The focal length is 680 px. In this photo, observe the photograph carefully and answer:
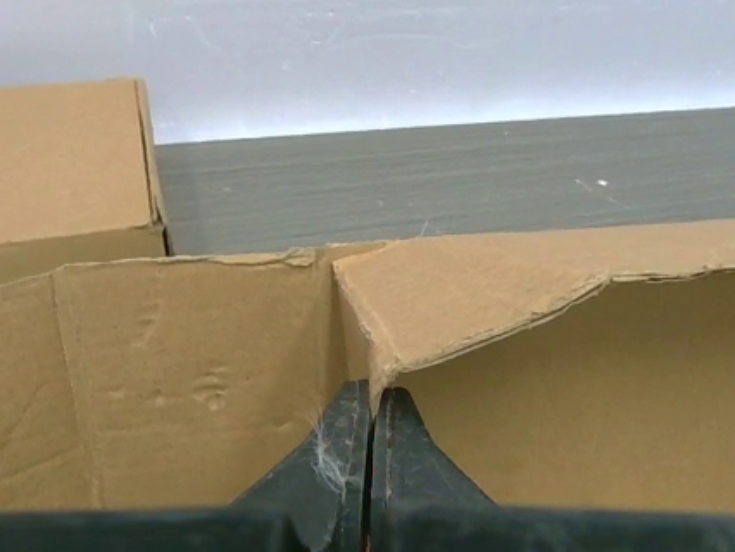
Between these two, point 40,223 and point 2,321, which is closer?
point 2,321

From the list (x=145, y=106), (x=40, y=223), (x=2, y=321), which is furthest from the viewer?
(x=145, y=106)

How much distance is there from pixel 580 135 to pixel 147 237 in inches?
15.35

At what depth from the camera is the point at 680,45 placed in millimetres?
623

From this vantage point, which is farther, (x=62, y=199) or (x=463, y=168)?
(x=463, y=168)

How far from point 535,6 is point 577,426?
452 mm

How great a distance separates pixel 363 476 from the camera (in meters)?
0.093

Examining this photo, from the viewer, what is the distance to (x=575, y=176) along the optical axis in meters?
0.531

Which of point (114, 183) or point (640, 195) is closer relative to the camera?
point (114, 183)

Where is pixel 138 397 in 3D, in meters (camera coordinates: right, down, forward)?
(-0.067, 0.036, 0.196)

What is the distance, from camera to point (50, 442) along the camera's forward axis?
0.195 meters

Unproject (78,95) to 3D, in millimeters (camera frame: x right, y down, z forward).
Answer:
(-190, -118, 452)

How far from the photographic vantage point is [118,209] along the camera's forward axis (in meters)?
0.352

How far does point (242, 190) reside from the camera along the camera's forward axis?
48.5cm

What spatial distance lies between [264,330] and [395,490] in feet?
0.352

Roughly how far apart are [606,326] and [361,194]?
1.016 feet

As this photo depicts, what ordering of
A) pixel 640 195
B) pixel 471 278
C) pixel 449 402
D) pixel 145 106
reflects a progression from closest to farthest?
pixel 471 278 < pixel 449 402 < pixel 145 106 < pixel 640 195

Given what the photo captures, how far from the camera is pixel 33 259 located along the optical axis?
0.334m

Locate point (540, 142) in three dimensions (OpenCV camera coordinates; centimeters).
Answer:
(14.5, -11.1, 57.0)

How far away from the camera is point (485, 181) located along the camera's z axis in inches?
20.31

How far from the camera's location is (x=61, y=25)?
488mm

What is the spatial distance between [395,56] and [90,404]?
43.9 cm

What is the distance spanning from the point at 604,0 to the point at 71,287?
0.539m
